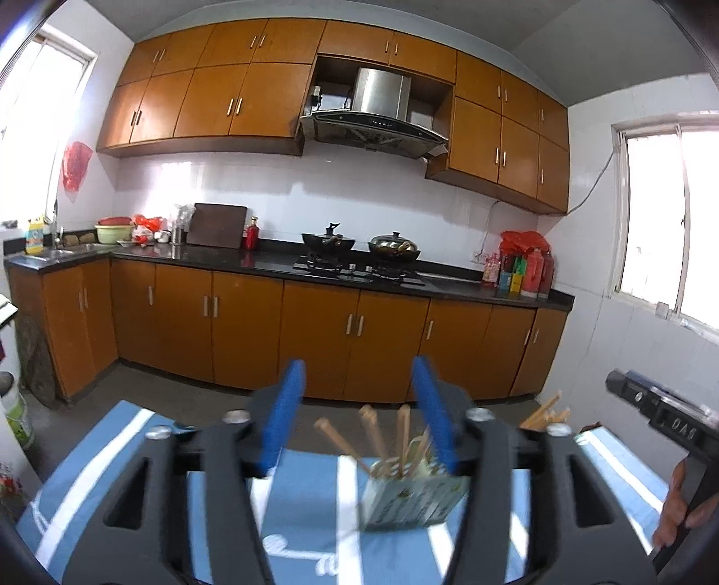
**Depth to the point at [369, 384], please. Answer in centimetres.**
153.5 centimetres

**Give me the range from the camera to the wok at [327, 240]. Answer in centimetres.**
146.0 centimetres

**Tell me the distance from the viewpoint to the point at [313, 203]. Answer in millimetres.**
1816 millimetres

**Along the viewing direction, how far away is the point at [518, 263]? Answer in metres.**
1.905 metres

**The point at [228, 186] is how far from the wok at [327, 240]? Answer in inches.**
36.5 inches

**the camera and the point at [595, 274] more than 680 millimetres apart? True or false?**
true

